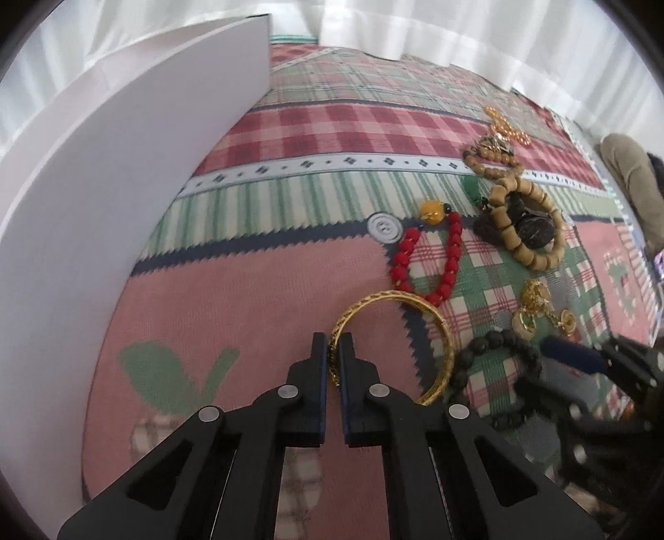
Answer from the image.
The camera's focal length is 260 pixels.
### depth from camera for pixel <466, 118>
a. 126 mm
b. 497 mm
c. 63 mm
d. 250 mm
d

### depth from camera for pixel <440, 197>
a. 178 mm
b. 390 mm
a

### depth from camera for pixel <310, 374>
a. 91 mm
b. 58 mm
a

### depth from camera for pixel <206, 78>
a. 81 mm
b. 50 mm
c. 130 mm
c

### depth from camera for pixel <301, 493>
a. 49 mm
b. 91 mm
b

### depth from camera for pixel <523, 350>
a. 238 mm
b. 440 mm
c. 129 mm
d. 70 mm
c

